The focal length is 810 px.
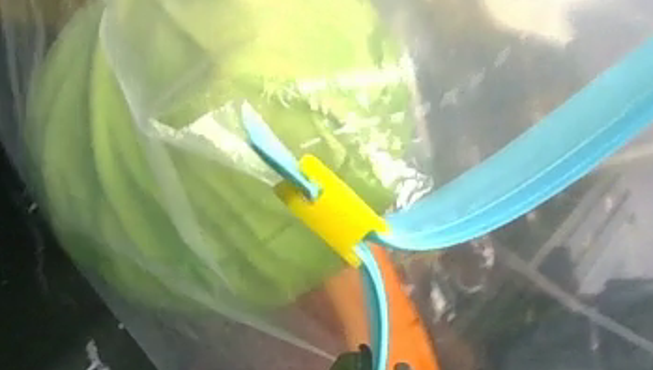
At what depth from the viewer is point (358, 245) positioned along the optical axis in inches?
5.95

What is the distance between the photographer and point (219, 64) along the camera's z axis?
17.7 centimetres

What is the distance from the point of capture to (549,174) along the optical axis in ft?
0.476

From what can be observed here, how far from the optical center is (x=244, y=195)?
168mm

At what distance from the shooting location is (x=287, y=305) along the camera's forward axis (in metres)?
0.171

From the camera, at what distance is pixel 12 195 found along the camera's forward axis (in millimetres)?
305

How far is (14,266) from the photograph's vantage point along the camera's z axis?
301 millimetres

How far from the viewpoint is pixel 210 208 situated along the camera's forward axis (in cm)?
17.3
